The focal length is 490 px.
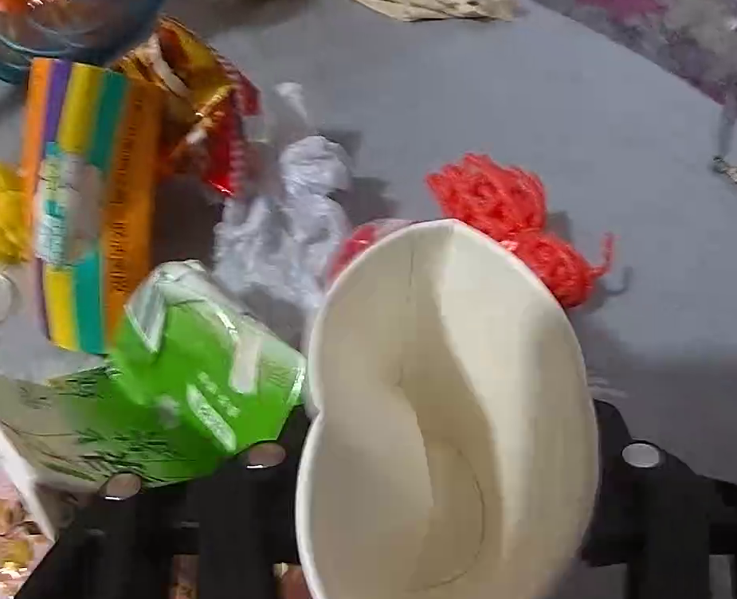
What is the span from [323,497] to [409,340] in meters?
0.04

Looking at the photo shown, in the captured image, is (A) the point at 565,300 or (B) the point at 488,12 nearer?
(A) the point at 565,300

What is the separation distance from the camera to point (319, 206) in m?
0.18

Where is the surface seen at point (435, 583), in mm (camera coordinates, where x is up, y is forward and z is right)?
(-52, 78, 10)

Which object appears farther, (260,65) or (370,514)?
(260,65)

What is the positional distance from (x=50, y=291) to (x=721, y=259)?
302 millimetres

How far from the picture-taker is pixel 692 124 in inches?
10.73

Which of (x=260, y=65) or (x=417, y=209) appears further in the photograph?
(x=260, y=65)

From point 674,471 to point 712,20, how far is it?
0.50m

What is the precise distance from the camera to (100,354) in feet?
0.57

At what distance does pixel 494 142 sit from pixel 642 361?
0.14 metres

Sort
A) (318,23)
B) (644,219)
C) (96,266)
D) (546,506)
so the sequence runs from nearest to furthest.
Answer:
(546,506) < (96,266) < (644,219) < (318,23)

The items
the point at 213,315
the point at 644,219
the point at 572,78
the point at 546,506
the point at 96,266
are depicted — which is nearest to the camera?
the point at 546,506

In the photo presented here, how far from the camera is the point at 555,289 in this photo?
0.17 meters

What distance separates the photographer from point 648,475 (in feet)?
0.23

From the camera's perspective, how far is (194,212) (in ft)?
0.71

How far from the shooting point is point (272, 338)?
131 millimetres

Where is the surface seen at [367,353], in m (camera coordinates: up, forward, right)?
(-0.011, 0.096, 0.000)

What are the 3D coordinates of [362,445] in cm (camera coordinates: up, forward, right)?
(-2.6, 8.6, -0.2)

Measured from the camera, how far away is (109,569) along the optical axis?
5.9 centimetres

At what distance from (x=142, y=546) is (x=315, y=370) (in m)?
0.04

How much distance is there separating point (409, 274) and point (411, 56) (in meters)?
0.27

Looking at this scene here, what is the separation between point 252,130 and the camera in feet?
0.62
